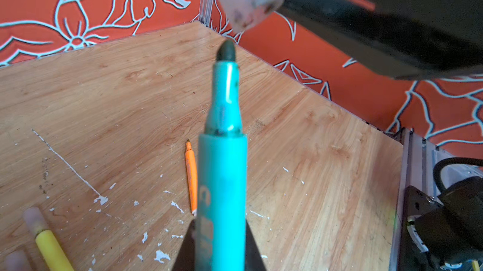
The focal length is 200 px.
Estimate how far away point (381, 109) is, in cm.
55.9
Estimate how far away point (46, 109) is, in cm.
35.9
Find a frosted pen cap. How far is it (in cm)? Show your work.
Location: (37, 225)
Edge pixels: (27, 208), (40, 231)
Size in the image = √((40 − 27)² + (231 − 208)²) = 26 px
Actual size ≈ 3.2 cm
Distance = focal length × actual size ÷ size in the image = 200 × 3.2 ÷ 26 = 24.6 cm
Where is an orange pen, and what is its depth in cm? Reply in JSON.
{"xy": [190, 156], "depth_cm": 33.7}
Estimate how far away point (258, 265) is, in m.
0.07
